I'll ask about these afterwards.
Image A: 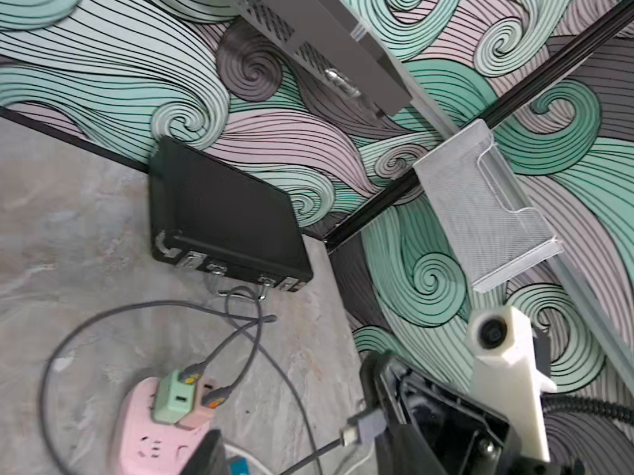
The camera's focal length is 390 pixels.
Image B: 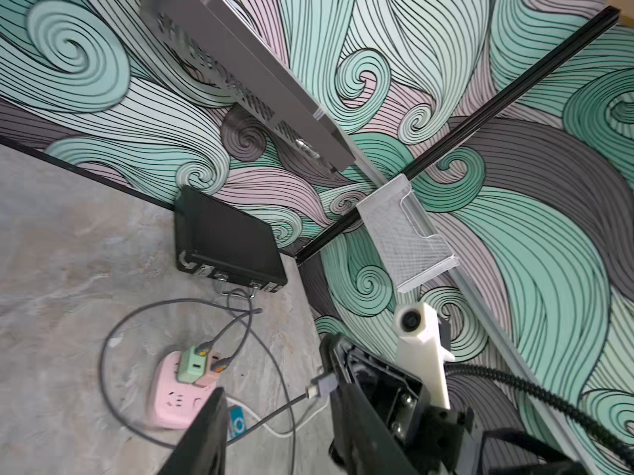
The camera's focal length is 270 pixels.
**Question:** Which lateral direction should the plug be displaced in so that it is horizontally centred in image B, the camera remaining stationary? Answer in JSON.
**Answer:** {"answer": "right"}

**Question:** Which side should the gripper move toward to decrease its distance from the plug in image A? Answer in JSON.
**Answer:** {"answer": "left"}

